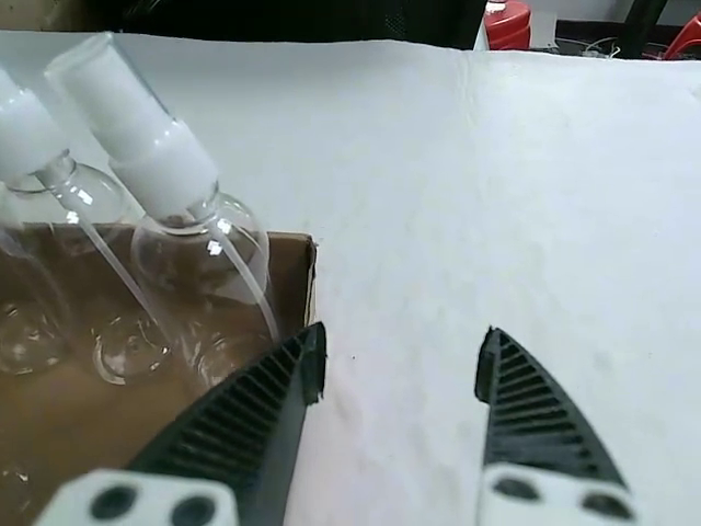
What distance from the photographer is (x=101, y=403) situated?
214mm

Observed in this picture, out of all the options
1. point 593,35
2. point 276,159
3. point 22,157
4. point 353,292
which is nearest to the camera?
point 22,157

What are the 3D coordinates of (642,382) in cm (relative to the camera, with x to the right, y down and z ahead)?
(12.9, 5.4, 22.6)

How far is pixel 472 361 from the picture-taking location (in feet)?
0.757

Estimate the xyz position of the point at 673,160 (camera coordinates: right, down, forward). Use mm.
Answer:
(215, -71, 340)

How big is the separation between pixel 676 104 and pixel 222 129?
348 millimetres

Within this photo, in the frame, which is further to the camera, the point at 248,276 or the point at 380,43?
the point at 380,43

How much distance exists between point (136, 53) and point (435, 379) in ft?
1.214

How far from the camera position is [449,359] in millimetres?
231

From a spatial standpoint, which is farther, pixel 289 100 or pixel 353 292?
pixel 289 100

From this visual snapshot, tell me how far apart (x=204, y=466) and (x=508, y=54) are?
443mm

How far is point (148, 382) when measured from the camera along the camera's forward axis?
221mm

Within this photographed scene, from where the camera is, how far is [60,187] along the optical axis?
145mm

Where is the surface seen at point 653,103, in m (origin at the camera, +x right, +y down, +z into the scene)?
(0.230, -0.125, 0.388)

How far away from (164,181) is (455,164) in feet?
0.789

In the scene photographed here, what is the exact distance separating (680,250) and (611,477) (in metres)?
0.255

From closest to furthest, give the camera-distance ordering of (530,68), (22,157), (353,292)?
(22,157), (353,292), (530,68)

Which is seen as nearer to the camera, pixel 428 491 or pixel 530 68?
pixel 428 491

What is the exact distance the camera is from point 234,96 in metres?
0.376

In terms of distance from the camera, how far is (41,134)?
0.136 metres

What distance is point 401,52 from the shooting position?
1.409 feet

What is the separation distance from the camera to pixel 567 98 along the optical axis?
1.278ft

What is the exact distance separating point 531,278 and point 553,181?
0.090 meters
